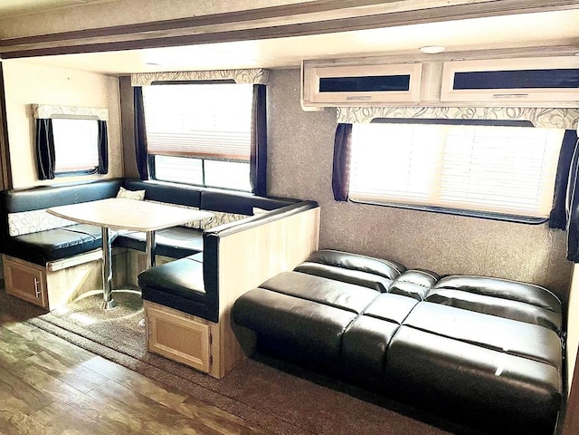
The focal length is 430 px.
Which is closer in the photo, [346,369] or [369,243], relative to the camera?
[346,369]

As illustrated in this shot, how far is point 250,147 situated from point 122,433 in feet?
8.19

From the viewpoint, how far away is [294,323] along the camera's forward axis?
236 cm

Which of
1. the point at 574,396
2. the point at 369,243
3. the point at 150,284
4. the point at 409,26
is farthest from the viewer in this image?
the point at 369,243

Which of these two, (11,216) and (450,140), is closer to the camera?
(450,140)

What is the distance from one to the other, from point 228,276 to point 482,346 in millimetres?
1411

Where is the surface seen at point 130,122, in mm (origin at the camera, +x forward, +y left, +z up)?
(4602, 1718, 1023)

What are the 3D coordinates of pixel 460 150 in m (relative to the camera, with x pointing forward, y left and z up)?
(3.02, -1.22, 0.47)

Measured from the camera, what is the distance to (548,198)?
2754mm

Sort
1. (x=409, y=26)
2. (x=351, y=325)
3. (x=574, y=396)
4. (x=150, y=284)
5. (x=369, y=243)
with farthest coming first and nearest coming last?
(x=369, y=243), (x=150, y=284), (x=351, y=325), (x=409, y=26), (x=574, y=396)

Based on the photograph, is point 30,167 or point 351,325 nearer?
point 351,325

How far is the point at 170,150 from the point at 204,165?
41cm

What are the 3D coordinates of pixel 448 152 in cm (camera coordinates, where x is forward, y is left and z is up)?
(306, -114, 47)

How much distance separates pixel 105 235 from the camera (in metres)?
3.33

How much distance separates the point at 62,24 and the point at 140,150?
162cm

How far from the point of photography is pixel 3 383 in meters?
2.44

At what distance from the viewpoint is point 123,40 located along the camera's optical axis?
2736 millimetres

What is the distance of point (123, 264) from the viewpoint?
399cm

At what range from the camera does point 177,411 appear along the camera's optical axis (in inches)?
89.4

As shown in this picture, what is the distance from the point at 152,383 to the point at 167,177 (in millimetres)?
2586

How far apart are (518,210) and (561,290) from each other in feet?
1.90

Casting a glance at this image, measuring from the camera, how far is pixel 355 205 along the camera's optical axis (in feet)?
11.3

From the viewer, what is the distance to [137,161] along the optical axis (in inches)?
180
